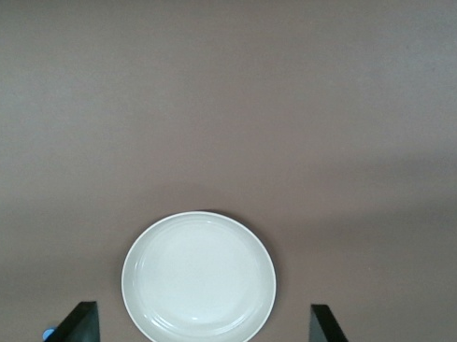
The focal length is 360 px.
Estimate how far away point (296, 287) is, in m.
0.482
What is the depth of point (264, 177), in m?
0.459
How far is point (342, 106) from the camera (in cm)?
44.3
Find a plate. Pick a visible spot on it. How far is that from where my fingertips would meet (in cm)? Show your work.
Where the fingertips would meet: pixel (207, 312), depth ≈ 16.4 cm
Plate: pixel (198, 282), depth ≈ 47.8 cm
Forward = object depth − fingertip depth = 47.8 − 16.4 = 31.4 cm
Right of the fingertips ≈ -3.3 cm
Down from the fingertips ≈ 7.5 cm
Straight-line distance = √(forward² + right² + down²) = √(31.4² + (-3.3)² + 7.5²) = 32.5 cm
